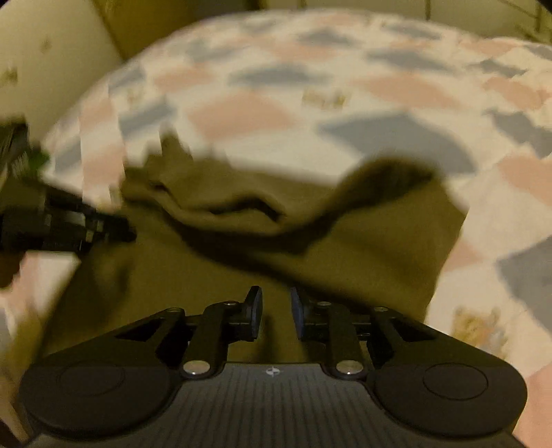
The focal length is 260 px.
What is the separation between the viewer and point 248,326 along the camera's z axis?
0.287 ft

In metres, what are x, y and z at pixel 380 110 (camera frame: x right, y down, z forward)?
(0.142, -0.168, 0.301)

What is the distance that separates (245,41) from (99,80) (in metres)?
1.505

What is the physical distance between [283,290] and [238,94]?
0.356 meters

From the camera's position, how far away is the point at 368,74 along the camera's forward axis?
36.1 cm

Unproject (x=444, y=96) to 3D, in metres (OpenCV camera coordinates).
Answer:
(0.263, -0.215, 0.296)

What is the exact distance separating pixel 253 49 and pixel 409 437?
2.312 feet

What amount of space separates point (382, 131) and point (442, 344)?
28.2cm

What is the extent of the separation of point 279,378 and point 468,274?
0.195 metres

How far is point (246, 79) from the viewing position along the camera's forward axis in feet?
1.376

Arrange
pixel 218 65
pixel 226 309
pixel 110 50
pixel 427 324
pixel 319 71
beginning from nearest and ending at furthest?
pixel 226 309 < pixel 427 324 < pixel 319 71 < pixel 218 65 < pixel 110 50

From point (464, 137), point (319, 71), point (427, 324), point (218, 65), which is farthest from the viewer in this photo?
point (218, 65)

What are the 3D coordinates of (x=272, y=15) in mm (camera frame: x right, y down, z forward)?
(-12, -858, 742)

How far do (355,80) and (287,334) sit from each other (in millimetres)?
394

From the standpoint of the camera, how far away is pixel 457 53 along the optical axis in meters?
0.383

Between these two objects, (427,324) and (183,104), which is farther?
(183,104)

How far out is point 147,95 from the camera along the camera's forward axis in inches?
19.75

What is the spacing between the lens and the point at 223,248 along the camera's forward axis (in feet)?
0.642

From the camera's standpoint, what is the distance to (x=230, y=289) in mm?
179

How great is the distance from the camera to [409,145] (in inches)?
10.18

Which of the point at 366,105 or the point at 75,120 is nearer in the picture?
the point at 366,105

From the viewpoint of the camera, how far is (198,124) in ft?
1.198

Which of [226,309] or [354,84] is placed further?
[354,84]
